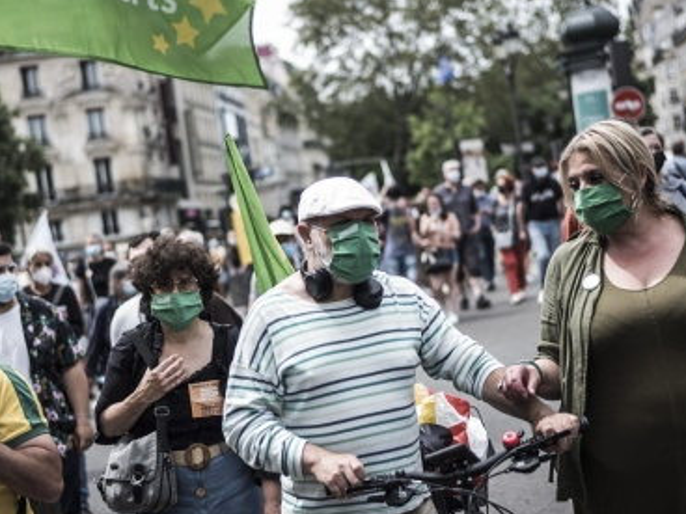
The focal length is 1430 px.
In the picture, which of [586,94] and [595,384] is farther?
[586,94]

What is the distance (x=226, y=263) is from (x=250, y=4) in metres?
30.6

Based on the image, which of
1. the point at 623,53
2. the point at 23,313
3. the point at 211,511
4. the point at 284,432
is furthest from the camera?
the point at 623,53

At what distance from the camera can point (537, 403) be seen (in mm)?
4088

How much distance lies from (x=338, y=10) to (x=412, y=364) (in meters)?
57.8

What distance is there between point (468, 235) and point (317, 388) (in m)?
16.2

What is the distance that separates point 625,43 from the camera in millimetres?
18560

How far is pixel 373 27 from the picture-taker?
201 feet

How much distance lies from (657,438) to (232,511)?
181 centimetres

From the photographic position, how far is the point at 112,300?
968 centimetres

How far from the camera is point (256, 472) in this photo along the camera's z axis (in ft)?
17.3

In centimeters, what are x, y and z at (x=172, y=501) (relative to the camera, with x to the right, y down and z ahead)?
(-62, 89, 521)

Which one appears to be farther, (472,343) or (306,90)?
(306,90)

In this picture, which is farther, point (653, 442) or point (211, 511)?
point (211, 511)

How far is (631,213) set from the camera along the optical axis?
4.16 metres

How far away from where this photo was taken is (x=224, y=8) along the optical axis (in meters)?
6.25

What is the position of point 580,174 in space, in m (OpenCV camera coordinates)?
(0.69, -0.24, 4.17)

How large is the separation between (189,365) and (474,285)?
1586 centimetres

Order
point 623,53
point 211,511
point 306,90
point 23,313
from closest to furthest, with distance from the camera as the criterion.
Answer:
point 211,511 → point 23,313 → point 623,53 → point 306,90

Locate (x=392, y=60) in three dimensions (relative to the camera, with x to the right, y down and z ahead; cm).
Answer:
(216, -858, 6226)

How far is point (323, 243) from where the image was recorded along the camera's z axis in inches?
165

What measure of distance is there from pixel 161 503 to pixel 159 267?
908mm

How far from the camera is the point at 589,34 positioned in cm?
1997
